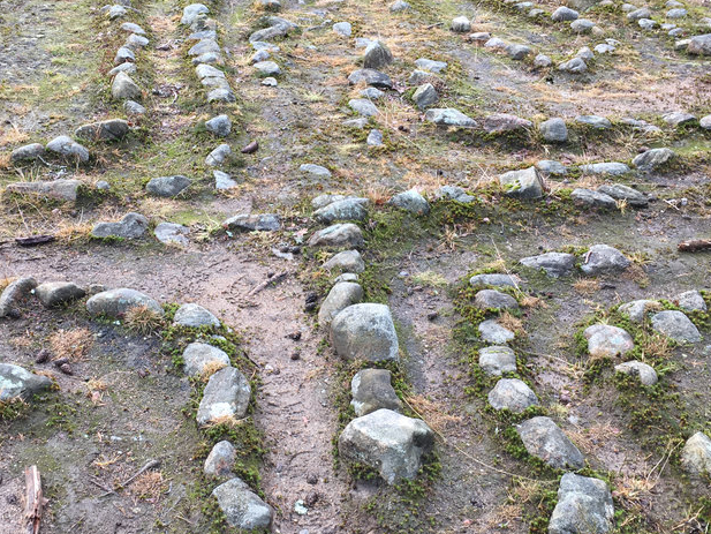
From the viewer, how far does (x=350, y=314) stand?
4.87 meters

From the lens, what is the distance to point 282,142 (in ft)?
23.7

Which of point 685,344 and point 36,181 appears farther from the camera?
point 36,181

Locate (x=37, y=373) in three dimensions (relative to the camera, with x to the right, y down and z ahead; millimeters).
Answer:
(-1997, 665, 4285)

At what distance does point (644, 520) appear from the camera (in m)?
3.88

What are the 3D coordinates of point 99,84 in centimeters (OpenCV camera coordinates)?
(-291, -207, 784)

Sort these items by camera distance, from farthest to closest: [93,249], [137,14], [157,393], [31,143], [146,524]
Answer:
[137,14] > [31,143] > [93,249] > [157,393] > [146,524]

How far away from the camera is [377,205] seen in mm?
6213

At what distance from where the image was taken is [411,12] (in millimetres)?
10673

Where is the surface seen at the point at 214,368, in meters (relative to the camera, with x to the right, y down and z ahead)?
(-0.91, 0.65, 4.48)

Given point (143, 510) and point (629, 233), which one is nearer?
point (143, 510)

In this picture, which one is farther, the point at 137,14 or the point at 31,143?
the point at 137,14

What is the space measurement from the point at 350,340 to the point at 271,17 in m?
6.51

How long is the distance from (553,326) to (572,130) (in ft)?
10.4

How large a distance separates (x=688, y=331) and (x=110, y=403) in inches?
155

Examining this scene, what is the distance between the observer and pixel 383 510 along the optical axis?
381 cm

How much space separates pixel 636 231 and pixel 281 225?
310 cm

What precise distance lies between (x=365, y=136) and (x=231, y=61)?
2.48 meters

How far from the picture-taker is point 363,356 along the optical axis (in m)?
4.72

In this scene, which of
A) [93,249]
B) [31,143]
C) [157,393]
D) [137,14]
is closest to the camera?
[157,393]

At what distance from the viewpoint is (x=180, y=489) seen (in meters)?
3.79

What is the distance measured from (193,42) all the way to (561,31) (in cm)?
526

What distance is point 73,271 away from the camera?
5324 mm
